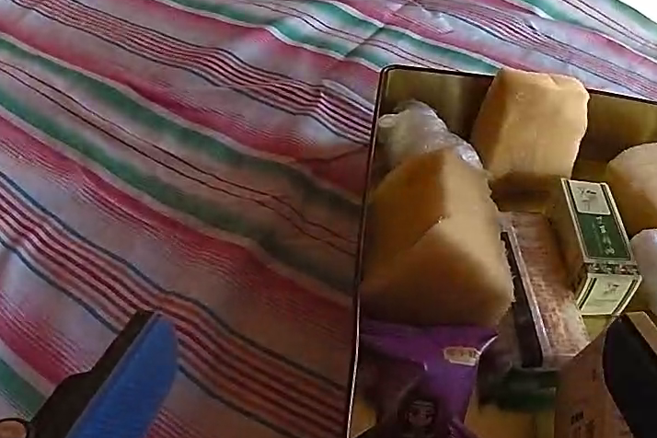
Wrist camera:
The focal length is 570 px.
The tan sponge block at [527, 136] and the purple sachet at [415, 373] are 0.151 meters apart.
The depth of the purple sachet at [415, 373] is 0.194 meters.
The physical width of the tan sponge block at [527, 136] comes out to 0.062 meters.
